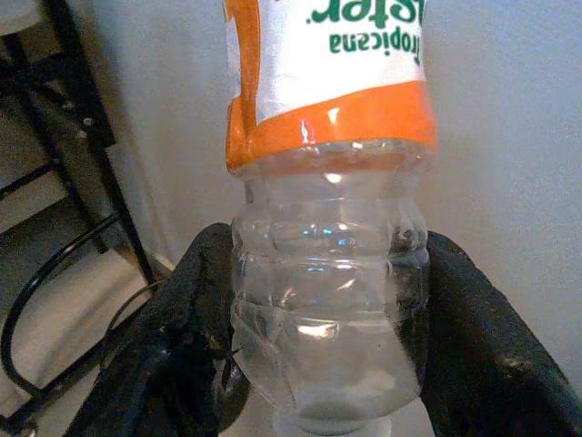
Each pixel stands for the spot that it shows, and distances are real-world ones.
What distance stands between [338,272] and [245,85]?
0.04 metres

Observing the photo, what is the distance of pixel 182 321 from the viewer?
0.06m

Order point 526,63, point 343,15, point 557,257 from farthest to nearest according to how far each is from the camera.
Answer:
point 557,257 > point 526,63 > point 343,15

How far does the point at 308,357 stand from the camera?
0.230 ft

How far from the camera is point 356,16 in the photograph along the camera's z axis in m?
0.06

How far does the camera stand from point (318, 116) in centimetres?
6.4

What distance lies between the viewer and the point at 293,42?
0.06 m

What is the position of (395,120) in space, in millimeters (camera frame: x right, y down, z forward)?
(19, -17, 66)

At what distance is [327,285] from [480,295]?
27 mm

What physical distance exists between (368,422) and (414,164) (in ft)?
0.18

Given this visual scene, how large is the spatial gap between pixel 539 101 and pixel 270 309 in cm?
20.5

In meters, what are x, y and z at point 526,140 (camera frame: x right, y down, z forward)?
(0.137, -0.043, 0.214)

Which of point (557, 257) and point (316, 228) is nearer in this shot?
point (316, 228)

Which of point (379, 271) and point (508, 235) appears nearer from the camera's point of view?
point (379, 271)

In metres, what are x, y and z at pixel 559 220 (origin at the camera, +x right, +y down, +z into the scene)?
(0.168, 0.004, 0.230)

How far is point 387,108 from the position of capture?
65mm

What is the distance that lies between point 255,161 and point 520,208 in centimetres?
23.2

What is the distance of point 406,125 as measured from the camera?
0.07 m

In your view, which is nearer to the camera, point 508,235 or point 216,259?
point 216,259

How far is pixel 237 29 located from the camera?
2.82 inches

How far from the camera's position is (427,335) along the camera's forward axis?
0.242 ft

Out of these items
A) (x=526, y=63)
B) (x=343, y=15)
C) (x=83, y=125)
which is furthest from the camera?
(x=83, y=125)

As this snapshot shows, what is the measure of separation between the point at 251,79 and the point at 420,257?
0.05 meters
